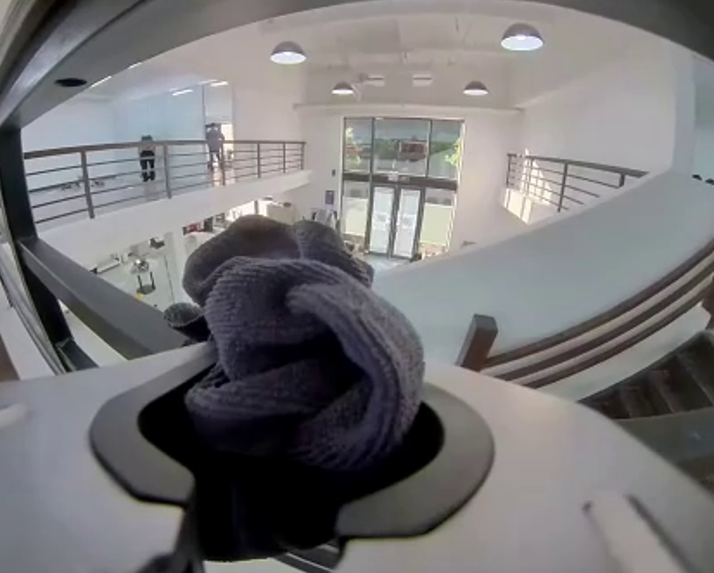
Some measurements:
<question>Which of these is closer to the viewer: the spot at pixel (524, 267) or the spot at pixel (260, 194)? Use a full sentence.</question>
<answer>Of the spot at pixel (524, 267) and the spot at pixel (260, 194), the shallower in depth is the spot at pixel (524, 267).</answer>
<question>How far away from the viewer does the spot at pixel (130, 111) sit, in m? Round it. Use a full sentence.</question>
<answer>The distance between the lens and the spot at pixel (130, 111) is 3.2m.</answer>
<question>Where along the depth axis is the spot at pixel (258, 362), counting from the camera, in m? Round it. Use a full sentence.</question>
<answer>Seen from the camera, the spot at pixel (258, 362) lies at a depth of 0.1m.</answer>
